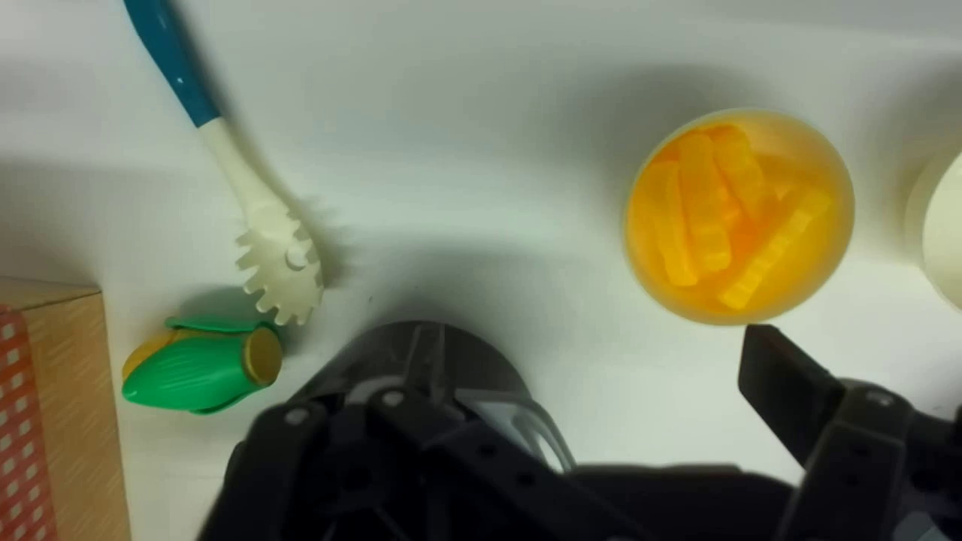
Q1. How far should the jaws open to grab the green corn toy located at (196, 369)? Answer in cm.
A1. 4.5 cm

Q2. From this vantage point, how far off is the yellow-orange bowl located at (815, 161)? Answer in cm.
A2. 19.2 cm

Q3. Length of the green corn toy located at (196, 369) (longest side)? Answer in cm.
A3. 6.7 cm

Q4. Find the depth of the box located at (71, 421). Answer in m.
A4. 0.256 m

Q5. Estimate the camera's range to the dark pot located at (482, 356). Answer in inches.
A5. 9.7 in

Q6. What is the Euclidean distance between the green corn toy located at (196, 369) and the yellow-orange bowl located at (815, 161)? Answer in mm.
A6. 258 mm

